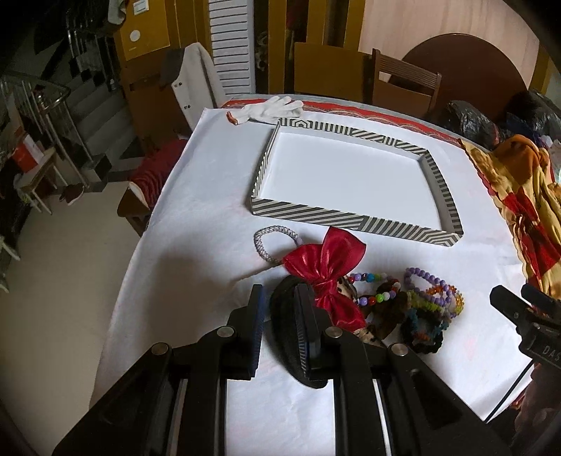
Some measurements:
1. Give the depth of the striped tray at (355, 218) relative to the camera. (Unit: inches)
10.4
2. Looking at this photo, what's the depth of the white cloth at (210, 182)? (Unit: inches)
13.1
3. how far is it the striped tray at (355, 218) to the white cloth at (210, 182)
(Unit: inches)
9.1
